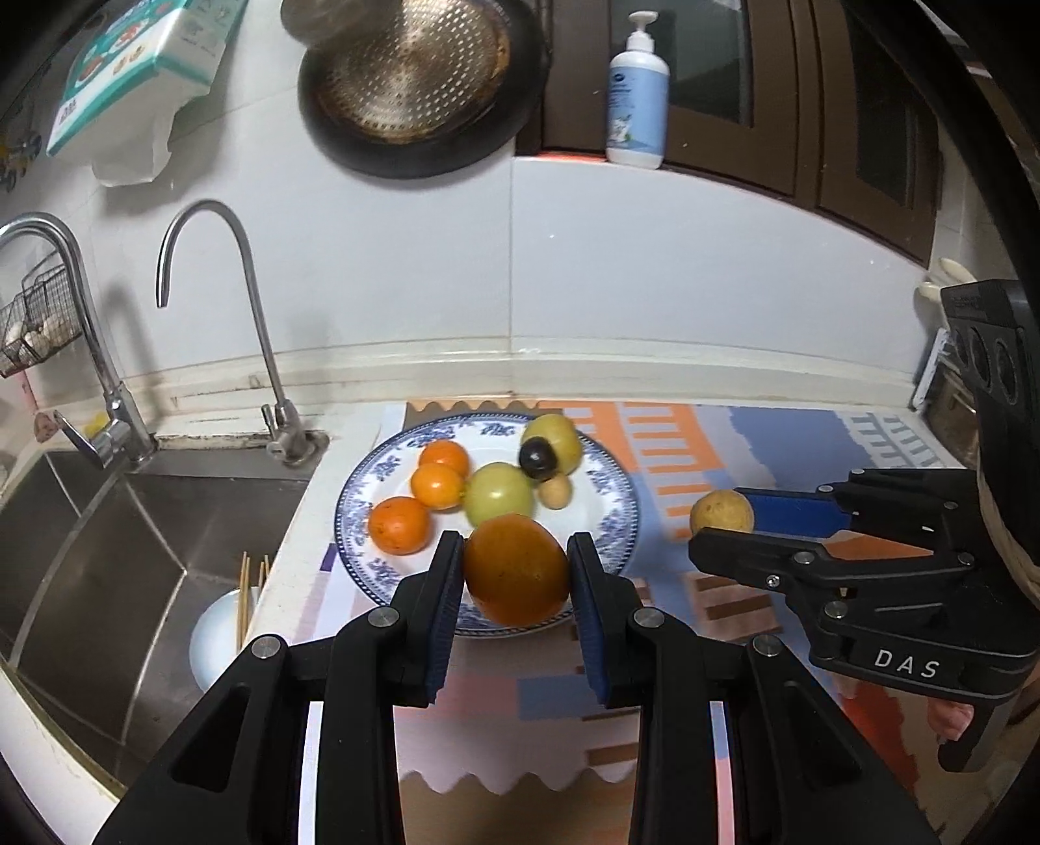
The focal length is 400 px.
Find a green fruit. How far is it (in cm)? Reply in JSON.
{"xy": [496, 491], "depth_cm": 24.7}
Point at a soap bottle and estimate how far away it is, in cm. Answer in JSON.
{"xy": [637, 112], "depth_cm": 26.7}
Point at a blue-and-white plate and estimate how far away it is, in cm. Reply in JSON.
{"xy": [604, 509], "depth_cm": 27.7}
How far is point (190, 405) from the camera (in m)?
0.400
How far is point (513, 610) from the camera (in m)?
0.104
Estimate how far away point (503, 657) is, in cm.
19.6
